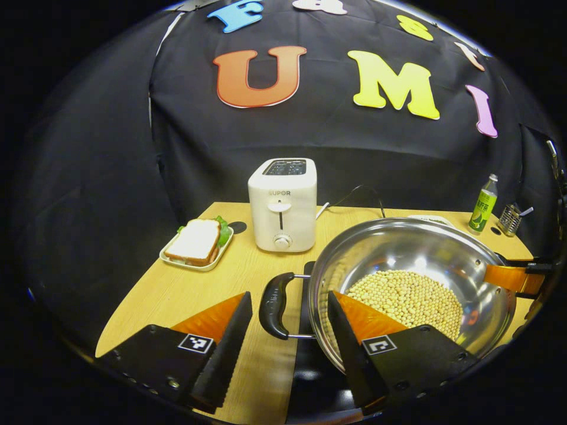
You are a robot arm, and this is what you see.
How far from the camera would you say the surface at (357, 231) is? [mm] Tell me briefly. The surface at (357, 231) sits about 212 mm away.
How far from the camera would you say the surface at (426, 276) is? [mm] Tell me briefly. The surface at (426, 276) sits about 200 mm away.
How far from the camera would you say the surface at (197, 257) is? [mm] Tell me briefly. The surface at (197, 257) sits about 283 mm away.
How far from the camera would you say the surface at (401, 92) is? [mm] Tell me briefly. The surface at (401, 92) sits about 418 mm away.
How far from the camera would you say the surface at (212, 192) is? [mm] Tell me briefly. The surface at (212, 192) sits about 623 mm away.
